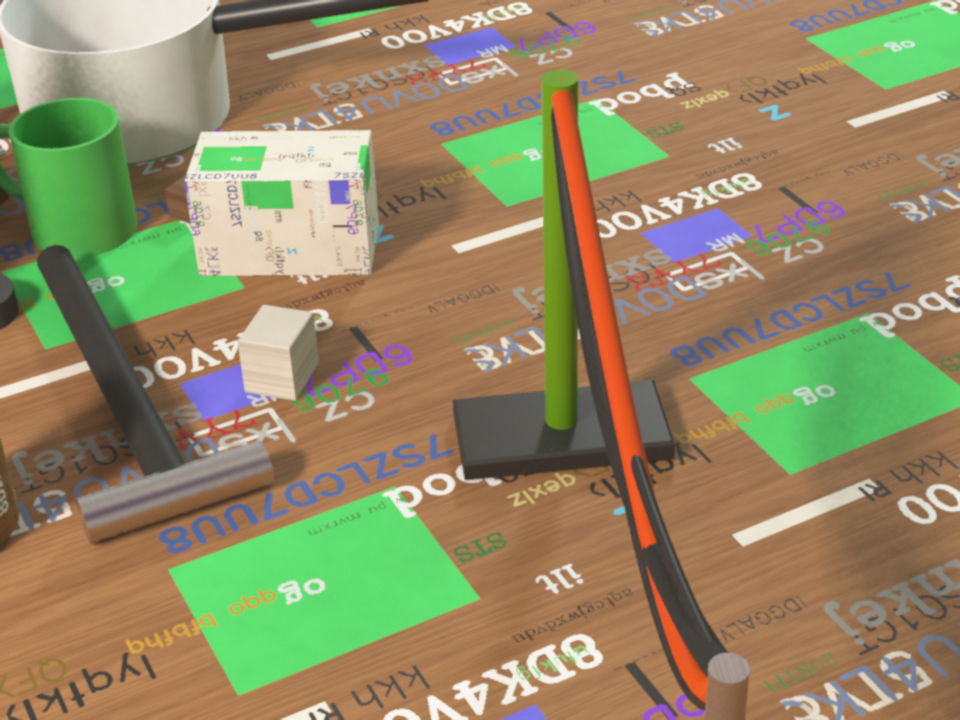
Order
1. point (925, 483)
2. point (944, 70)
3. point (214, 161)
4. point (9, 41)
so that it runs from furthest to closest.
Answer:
point (944, 70)
point (9, 41)
point (214, 161)
point (925, 483)

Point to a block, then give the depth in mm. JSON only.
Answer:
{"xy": [278, 352], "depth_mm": 1054}

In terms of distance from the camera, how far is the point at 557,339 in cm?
98.0

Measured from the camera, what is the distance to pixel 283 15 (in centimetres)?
130.3

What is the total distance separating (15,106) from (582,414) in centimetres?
62.3

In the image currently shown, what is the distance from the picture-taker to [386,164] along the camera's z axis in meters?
1.305

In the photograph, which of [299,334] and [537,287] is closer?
[299,334]

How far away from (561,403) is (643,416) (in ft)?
0.178

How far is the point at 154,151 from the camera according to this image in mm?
1321

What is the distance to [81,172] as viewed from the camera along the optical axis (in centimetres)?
117.7

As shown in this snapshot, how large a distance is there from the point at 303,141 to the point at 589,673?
46.6 centimetres

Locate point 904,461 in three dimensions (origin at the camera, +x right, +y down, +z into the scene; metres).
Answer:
(0.250, 0.060, 1.009)

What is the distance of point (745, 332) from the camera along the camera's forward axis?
111.7cm

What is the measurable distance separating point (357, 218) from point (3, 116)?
1.291ft

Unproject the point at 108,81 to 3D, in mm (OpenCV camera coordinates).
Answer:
(-277, -207, 1275)

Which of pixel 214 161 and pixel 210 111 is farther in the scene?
pixel 210 111

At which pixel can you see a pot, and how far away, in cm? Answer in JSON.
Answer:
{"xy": [149, 76], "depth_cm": 128.3}

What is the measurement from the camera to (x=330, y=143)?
3.862 ft

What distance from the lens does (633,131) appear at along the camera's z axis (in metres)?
1.333
